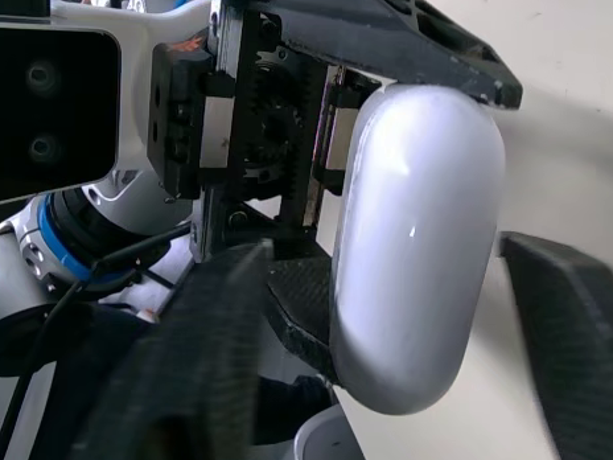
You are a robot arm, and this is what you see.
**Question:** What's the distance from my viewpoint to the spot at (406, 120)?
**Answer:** 7.4 centimeters

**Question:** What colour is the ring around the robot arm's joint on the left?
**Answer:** The ring is blue.

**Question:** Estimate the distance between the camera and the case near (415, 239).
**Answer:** 7.4 centimeters

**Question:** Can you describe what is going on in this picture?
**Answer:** A robot gripper with black jaws is holding a smooth, rounded white object above a pale surface. Another gripper's dark fingers appear blurry in the foreground, and parts of a white robot arm and some cables are visible on the left.

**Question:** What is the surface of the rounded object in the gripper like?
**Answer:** It is smooth and glossy, with small bright reflections on it.

